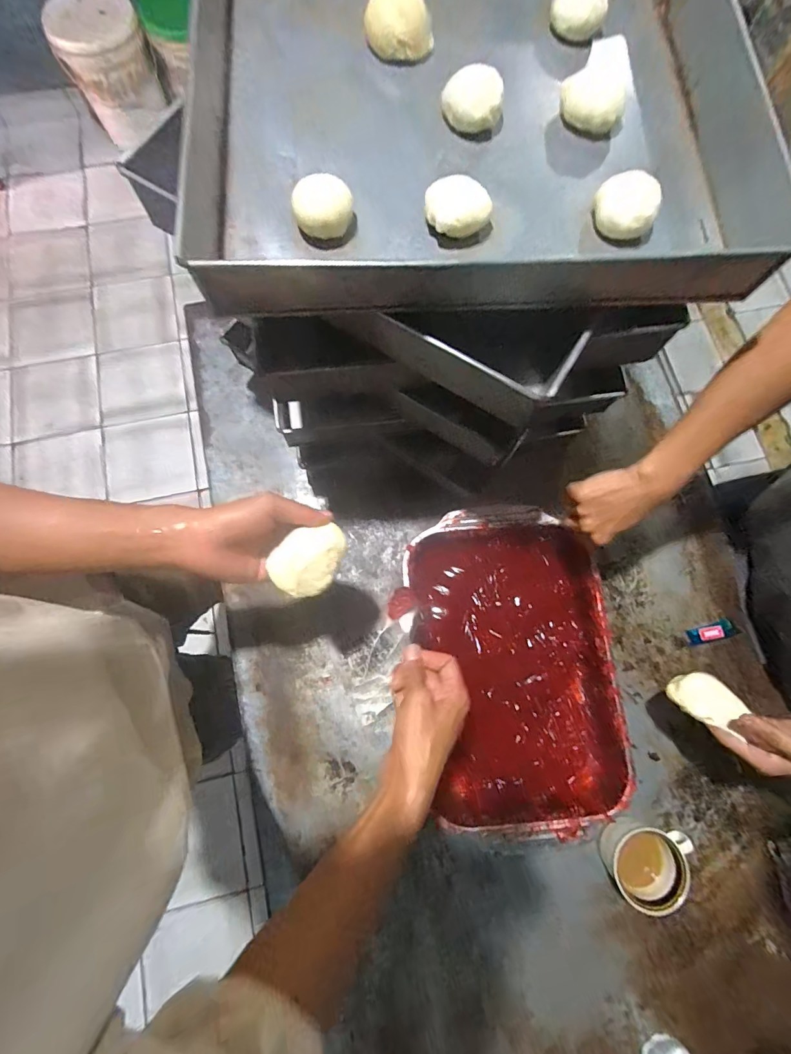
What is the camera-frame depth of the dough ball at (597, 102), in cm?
39.3
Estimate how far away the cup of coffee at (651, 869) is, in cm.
55.5
